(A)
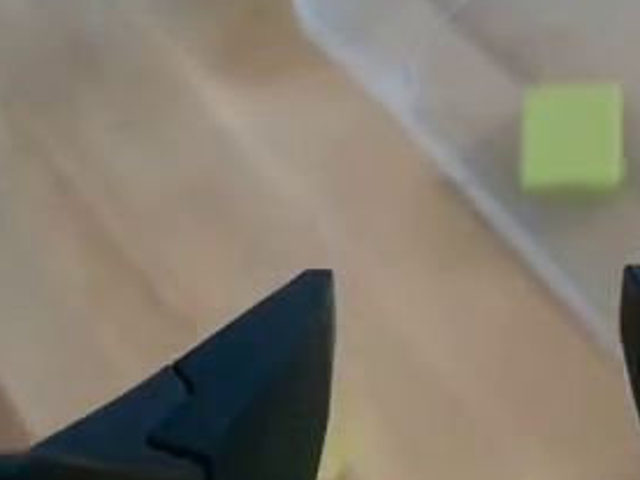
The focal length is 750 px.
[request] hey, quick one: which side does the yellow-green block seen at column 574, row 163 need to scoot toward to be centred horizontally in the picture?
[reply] left
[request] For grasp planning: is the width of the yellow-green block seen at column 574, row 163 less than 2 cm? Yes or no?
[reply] no
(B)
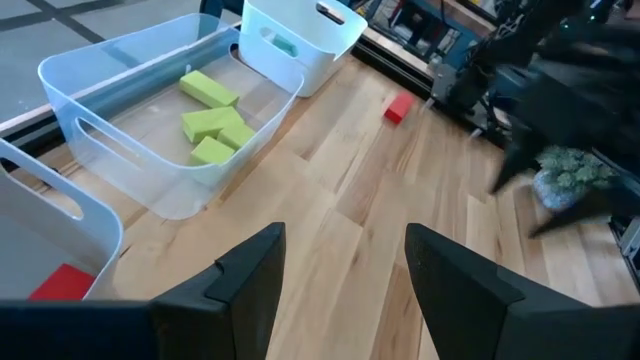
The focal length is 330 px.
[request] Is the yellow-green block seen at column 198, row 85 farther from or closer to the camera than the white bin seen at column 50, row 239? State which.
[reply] farther
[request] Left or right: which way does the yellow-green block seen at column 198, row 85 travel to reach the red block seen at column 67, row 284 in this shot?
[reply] left
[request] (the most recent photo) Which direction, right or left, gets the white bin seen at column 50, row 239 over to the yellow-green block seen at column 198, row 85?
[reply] right
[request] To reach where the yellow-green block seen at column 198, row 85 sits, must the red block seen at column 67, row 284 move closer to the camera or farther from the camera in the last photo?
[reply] farther
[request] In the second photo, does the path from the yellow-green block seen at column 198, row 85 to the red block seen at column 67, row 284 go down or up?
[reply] down
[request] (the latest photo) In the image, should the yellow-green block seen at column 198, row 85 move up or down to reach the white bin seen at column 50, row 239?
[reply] down
